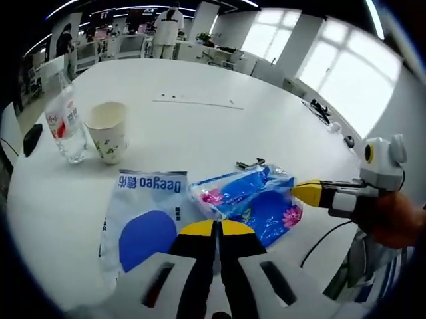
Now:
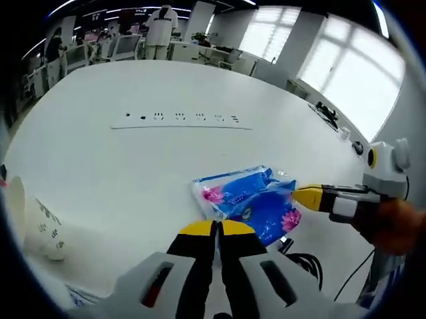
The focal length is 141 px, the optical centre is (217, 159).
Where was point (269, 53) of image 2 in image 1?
[270, 54]
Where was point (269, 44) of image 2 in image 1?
[270, 46]
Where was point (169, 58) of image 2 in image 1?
[174, 57]
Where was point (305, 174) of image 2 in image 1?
[280, 138]
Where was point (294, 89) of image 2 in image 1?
[292, 88]
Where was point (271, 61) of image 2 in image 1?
[271, 62]
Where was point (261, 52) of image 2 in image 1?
[263, 52]
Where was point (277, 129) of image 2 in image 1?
[263, 112]
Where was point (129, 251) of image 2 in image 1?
[170, 152]
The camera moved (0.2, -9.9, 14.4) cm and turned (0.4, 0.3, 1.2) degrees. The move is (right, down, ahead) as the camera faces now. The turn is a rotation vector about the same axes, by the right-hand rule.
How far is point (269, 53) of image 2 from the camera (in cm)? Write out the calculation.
In image 1: (270, 54)
Lens distortion: too large to triangulate
Estimated depth: about 235.2 cm
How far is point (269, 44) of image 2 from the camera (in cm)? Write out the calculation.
In image 1: (270, 46)
Lens distortion: too large to triangulate
Estimated depth: about 227.8 cm
